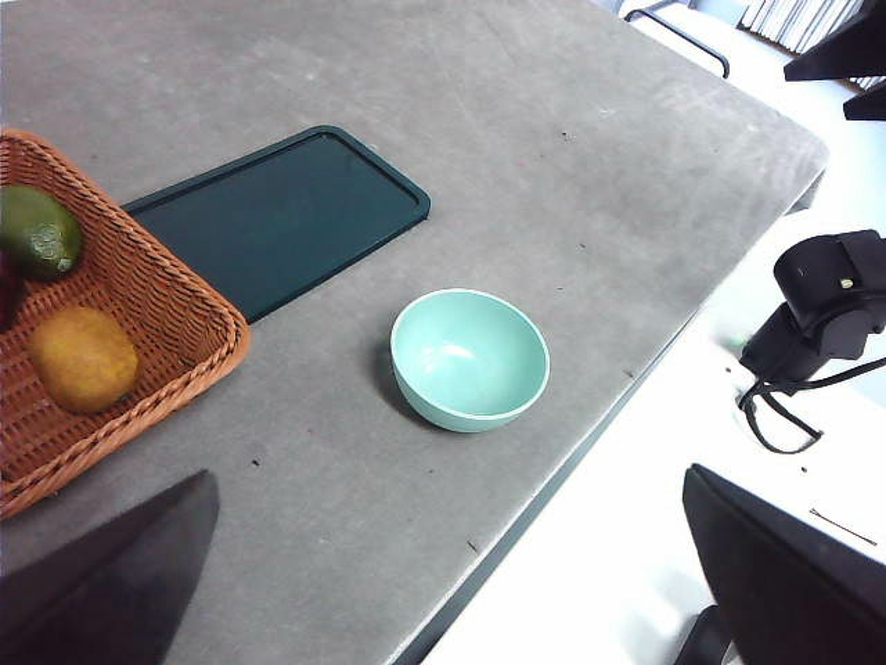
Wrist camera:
Q1. How far do the fingertips need to slide left or right to match up with the green fruit?
A1. Left by 290 millimetres.

Q2. Is the empty mint-green bowl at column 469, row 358 leftward or rightward of the gripper?
A2. Right.

Q3. Is the fingertip distance to the orange-brown fruit shorter than 450 millimetres? Write 1 for yes and 0 for no.
A3. 1

Q4. In which direction and by how much should the end effector translate sideways to align with the basket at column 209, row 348?
A4. Left by 168 millimetres.

